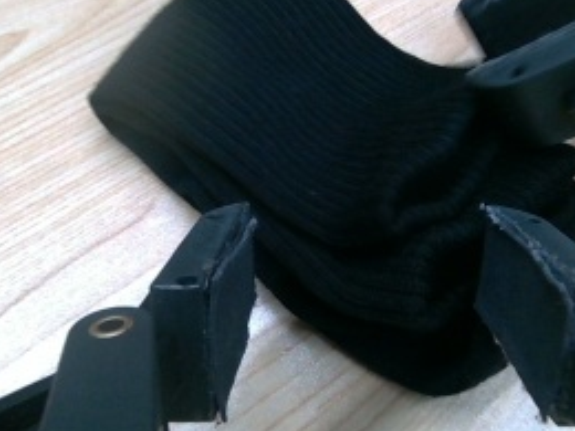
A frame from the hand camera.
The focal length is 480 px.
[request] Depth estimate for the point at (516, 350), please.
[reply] About 0.080 meters.
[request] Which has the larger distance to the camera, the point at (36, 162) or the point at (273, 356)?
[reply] The point at (36, 162).
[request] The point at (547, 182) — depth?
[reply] About 0.099 meters.
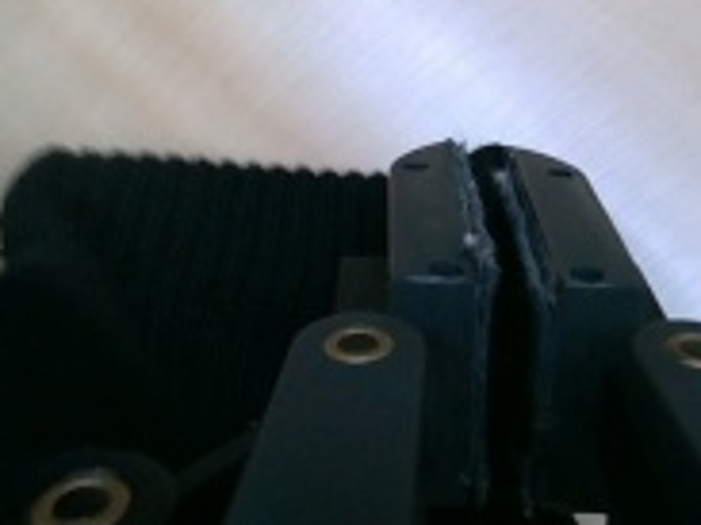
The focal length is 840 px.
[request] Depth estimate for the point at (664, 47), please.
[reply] About 0.128 meters.
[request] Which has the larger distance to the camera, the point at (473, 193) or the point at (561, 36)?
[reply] The point at (561, 36).
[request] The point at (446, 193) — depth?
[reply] About 0.091 meters.
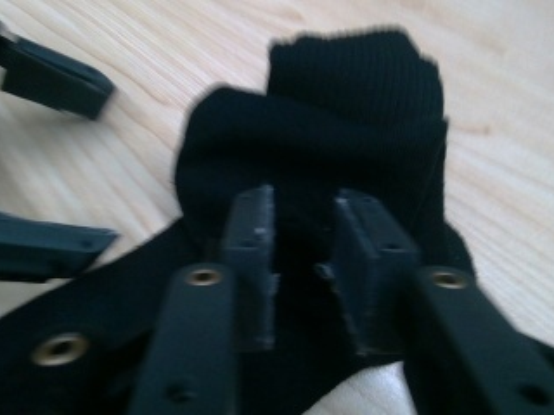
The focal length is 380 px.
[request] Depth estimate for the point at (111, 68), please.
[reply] About 0.189 meters.
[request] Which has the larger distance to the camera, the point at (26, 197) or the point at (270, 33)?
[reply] The point at (270, 33).
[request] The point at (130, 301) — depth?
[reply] About 0.121 meters.
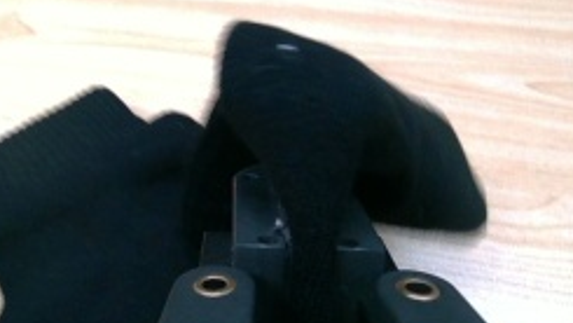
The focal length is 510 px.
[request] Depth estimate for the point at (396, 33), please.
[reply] About 0.261 meters.
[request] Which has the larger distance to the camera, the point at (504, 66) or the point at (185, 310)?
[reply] The point at (504, 66).
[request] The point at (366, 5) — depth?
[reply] About 0.276 meters.
